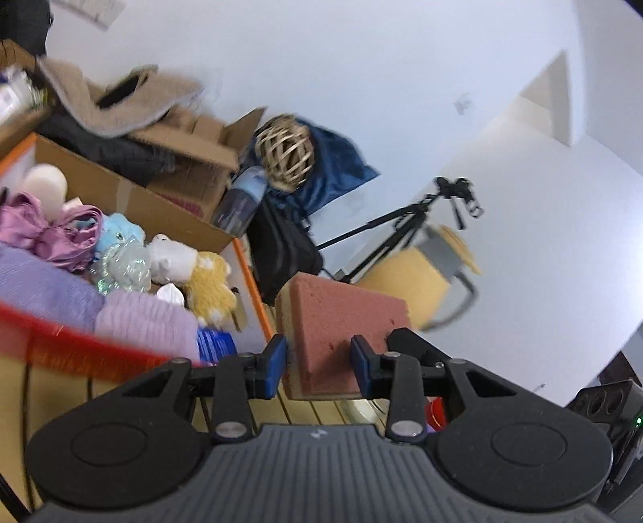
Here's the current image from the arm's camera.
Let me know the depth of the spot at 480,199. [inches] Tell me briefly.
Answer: Somewhere near 83.3 inches.
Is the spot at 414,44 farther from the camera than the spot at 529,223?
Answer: no
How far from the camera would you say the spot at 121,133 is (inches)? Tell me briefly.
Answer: The spot at 121,133 sits about 12.5 inches away.
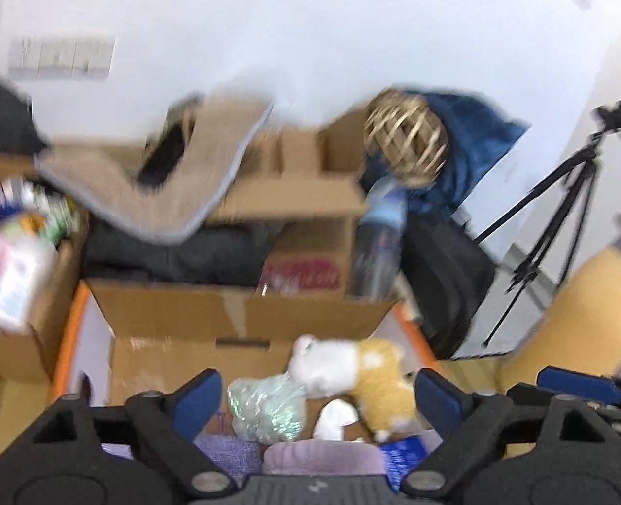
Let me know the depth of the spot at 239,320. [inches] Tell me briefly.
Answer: Somewhere near 14.4 inches.
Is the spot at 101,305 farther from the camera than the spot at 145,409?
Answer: yes
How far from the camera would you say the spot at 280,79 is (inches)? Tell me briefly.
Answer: The spot at 280,79 sits about 29.6 inches away.
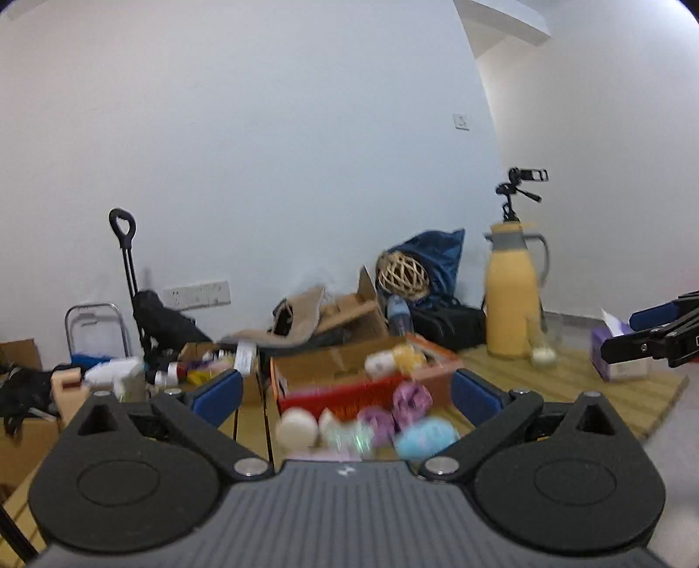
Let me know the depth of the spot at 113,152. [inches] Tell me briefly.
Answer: Somewhere near 39.5 inches.
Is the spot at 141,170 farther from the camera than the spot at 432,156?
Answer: no
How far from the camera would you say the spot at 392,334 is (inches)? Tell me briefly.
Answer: The spot at 392,334 sits about 36.6 inches away.
